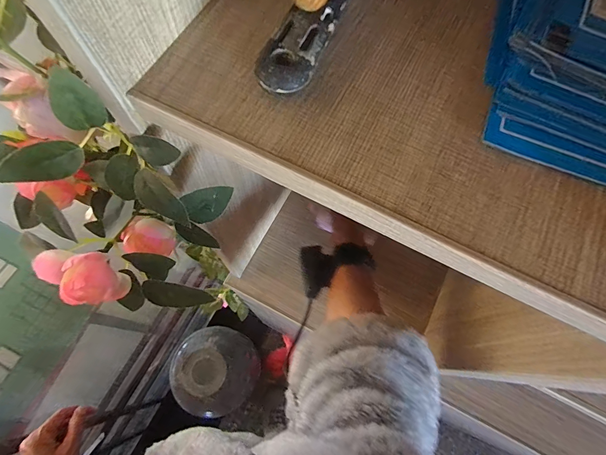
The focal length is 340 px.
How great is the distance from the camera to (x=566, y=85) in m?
0.174

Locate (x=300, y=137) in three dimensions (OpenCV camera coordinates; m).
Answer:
(-0.001, -0.044, 0.168)

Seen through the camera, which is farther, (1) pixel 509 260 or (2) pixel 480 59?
(2) pixel 480 59

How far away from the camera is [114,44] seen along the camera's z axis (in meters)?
0.156

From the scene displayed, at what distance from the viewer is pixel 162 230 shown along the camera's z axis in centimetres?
25.0

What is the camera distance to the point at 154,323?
3.307 ft

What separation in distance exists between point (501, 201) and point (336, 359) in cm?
20.6

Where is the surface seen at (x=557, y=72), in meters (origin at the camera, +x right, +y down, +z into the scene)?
(0.129, -0.078, 0.173)

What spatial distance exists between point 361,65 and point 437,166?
0.233 ft

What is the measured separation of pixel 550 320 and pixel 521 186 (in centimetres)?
16.7

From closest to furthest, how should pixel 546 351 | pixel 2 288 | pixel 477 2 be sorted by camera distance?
pixel 477 2
pixel 546 351
pixel 2 288

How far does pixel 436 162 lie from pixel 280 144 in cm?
7.5

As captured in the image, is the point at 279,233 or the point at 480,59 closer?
the point at 480,59

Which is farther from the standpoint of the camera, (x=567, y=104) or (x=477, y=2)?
(x=477, y=2)

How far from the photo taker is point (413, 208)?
0.156 meters

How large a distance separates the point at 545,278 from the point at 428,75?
0.116 meters

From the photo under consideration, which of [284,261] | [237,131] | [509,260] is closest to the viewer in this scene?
[509,260]

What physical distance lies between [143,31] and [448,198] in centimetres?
16.7

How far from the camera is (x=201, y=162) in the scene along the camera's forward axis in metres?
0.281

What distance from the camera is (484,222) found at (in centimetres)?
15.4

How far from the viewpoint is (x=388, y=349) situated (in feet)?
1.007

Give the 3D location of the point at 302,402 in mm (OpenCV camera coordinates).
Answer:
(0, 152, 300)

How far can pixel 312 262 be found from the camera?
1.613ft
